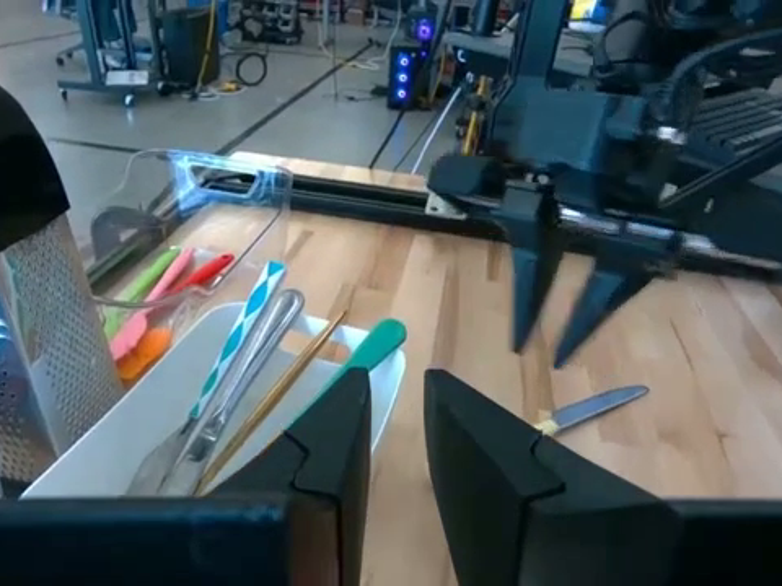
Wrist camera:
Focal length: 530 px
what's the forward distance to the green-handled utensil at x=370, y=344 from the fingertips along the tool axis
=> 0.204 meters
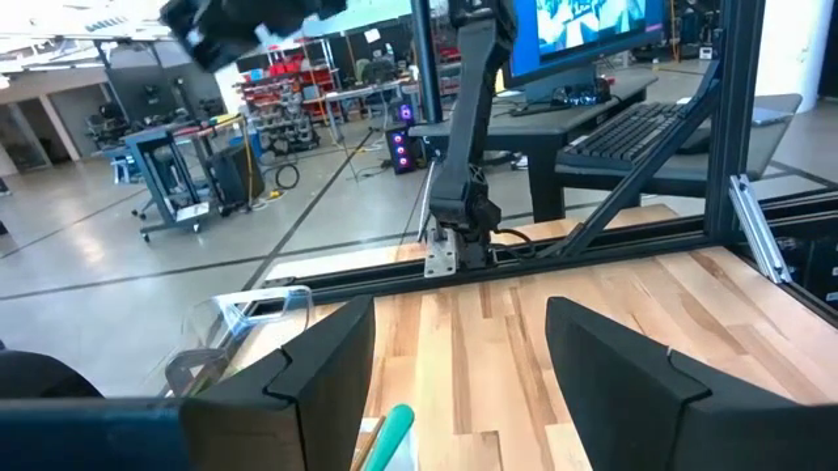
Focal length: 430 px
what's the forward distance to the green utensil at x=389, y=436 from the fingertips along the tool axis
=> 0.153 meters
